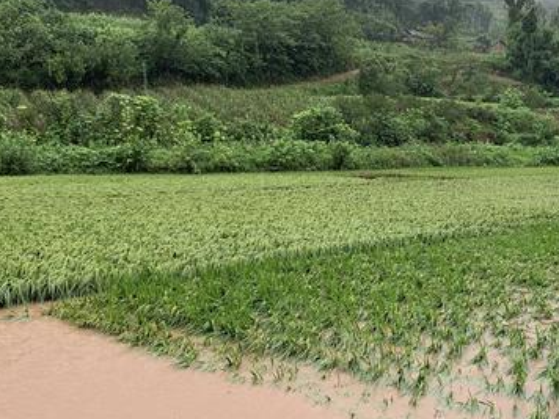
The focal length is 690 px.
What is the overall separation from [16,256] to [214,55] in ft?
98.8

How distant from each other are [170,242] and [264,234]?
1248mm

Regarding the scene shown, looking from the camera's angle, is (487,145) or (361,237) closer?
(361,237)

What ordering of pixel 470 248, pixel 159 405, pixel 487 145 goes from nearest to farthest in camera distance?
pixel 159 405
pixel 470 248
pixel 487 145

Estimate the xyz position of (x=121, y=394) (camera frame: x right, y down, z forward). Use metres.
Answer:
(-0.95, 1.12, 4.40)

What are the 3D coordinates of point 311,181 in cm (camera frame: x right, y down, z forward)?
(77, -67, 1629)

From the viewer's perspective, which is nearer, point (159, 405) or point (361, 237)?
point (159, 405)

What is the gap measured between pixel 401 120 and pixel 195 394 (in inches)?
982

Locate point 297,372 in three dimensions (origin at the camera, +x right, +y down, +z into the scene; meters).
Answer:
(0.13, 1.06, 4.60)

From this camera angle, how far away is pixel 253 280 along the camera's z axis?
6.49 m

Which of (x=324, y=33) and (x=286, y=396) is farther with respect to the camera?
(x=324, y=33)

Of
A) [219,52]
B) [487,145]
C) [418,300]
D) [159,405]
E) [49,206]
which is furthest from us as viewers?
[219,52]

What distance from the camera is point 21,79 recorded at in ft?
92.9

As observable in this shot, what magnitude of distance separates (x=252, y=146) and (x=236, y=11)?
20.8 meters

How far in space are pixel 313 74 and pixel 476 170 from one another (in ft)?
71.5

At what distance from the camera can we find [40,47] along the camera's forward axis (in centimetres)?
2909

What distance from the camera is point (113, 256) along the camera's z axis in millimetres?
7254

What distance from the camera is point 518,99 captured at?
3856 centimetres

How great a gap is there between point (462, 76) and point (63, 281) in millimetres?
41019

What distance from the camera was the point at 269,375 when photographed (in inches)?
180

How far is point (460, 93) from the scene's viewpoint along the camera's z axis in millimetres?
41381

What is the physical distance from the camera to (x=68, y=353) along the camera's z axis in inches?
201

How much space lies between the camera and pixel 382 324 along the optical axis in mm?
5404
